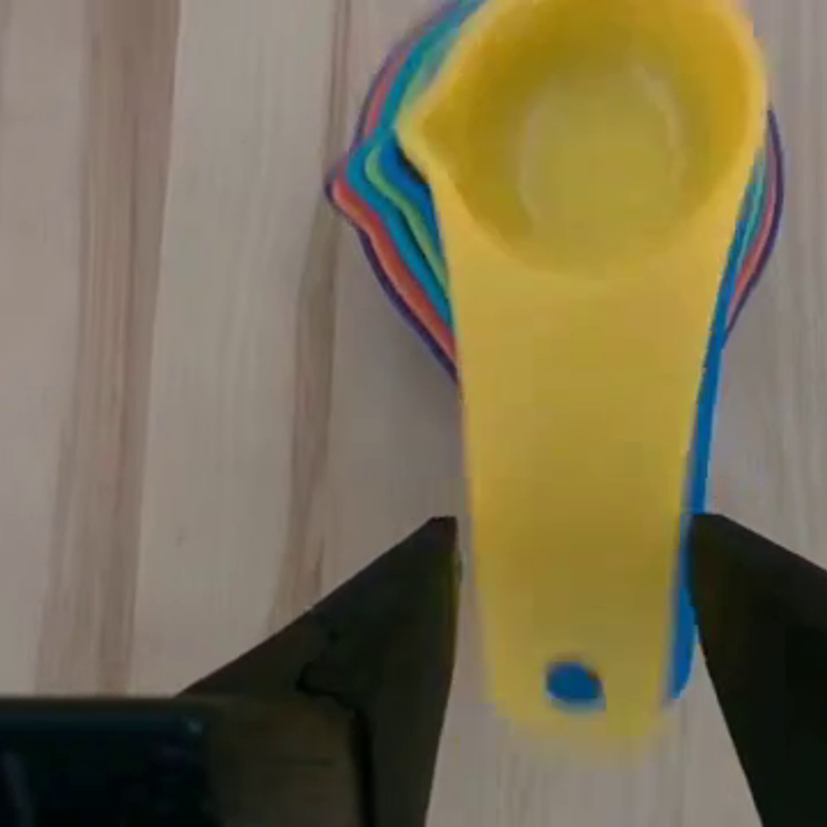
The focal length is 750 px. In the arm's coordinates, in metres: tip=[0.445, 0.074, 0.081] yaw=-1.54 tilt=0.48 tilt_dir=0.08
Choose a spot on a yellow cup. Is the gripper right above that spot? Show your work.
Yellow cup: at (584, 122)
Where the gripper would land: (566, 544)
Offset right in the picture ~ 0.003 m
Offset up in the picture ~ 0.068 m
Picture right, in the arm's axes = (cos(yaw), sin(yaw)) = (cos(-1.54), sin(-1.54)) = (0.031, -1.000)
Picture up, in the arm's axes = (-sin(yaw), cos(yaw)) = (1.000, 0.031)
Move = offset right * picture right + offset up * picture up = 0.003 * (0.031, -1.000) + 0.068 * (1.000, 0.031) = (0.068, -0.001) m
New position = tip + move = (0.445, 0.074) + (0.068, -0.001) = (0.513, 0.073) m
Length of the move = sqrt(0.068**2 + (-0.001)**2) = 0.068 m
Lined up (within 0.02 m)? 0.068 >= 0.02, so no
